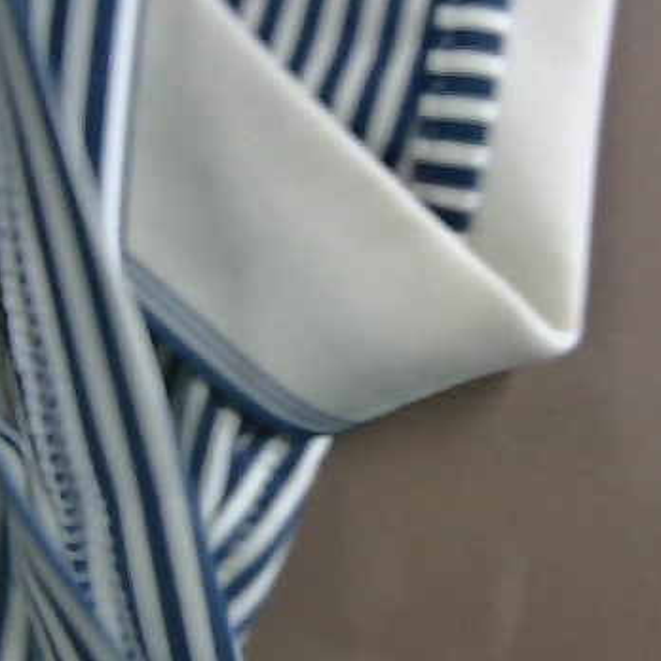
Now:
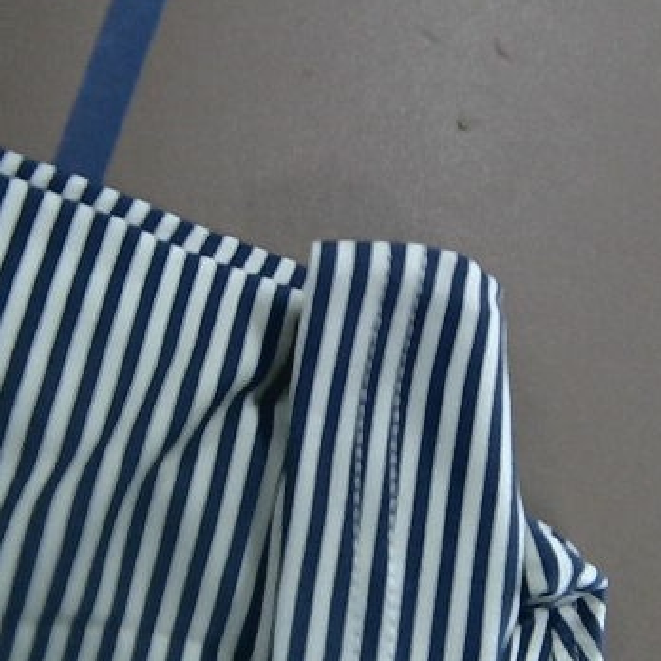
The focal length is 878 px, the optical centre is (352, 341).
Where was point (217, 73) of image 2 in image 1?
out of view
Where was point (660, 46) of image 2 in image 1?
out of view
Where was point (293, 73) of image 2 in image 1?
out of view
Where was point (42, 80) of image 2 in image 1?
out of view
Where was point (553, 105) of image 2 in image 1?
out of view
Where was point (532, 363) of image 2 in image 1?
out of view
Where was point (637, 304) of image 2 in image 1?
out of view
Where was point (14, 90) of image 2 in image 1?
out of view
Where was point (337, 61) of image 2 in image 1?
out of view
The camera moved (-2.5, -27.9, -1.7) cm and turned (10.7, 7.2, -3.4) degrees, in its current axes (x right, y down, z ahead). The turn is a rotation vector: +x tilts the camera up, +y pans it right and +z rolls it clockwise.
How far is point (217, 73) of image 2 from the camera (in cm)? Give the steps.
Match in image 1: out of view, so can't triangulate
Depth ≈ 18.2 cm
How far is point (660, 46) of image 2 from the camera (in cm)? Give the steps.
Match in image 1: out of view, so can't triangulate
Depth ≈ 21.8 cm
